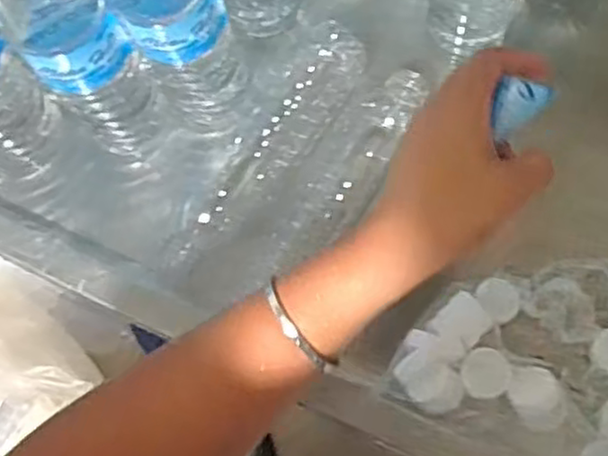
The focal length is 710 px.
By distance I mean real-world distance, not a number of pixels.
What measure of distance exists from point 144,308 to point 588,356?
0.30 metres

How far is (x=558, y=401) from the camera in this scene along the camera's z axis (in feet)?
1.49

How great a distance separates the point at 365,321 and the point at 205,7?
0.22 meters

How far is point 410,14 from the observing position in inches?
24.07

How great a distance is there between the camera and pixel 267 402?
348 millimetres

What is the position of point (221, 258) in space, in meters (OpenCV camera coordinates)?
(-0.057, 0.021, 0.517)

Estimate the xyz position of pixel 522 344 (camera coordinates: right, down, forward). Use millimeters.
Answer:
(151, 79, 486)

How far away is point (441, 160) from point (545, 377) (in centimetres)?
19.6

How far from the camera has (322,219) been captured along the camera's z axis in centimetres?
47.8

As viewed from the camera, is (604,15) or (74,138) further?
(604,15)

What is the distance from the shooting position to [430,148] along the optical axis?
0.34m

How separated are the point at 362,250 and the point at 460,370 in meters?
0.17

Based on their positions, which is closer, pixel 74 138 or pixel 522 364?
pixel 522 364

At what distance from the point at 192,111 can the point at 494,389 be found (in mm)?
295

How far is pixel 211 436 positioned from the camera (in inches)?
13.39

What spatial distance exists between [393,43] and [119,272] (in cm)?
30.2

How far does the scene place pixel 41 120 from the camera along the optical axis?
21.46 inches

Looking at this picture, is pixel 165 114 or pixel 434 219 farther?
pixel 165 114

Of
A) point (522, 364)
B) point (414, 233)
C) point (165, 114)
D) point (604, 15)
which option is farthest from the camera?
point (604, 15)

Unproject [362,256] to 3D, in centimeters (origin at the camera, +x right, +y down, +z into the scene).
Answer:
(2.9, 1.3, 33.4)

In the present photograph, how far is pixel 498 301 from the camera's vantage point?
0.48 m

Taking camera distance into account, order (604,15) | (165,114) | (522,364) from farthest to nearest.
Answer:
1. (604,15)
2. (165,114)
3. (522,364)

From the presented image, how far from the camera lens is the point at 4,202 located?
1.823 ft
